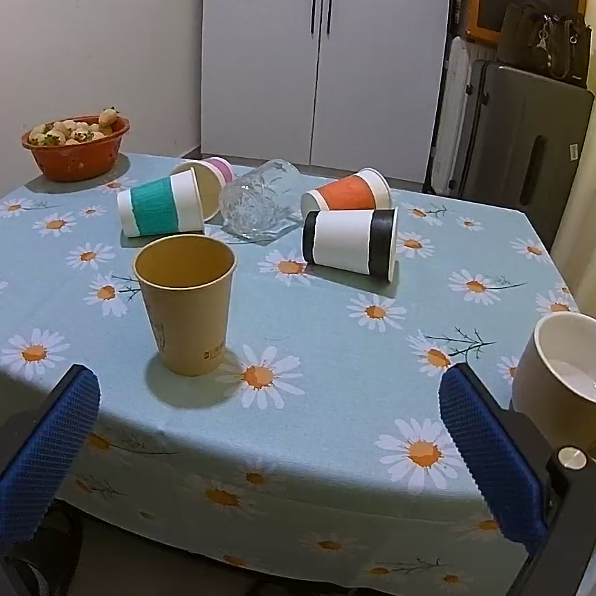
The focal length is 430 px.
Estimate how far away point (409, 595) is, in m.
0.316
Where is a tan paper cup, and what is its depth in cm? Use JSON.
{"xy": [211, 172], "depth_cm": 49.3}
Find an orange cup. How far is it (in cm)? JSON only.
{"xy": [365, 188], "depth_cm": 48.3}
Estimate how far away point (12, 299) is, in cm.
36.5
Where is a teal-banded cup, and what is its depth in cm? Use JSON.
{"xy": [158, 207], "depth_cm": 45.1}
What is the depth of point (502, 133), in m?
1.084
